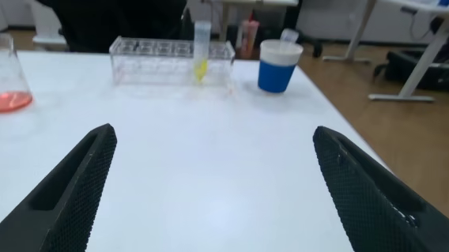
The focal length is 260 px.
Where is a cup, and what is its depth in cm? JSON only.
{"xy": [281, 52], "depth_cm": 46.3}
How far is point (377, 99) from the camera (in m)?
2.126
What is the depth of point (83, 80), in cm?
53.3
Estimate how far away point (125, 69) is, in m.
0.582
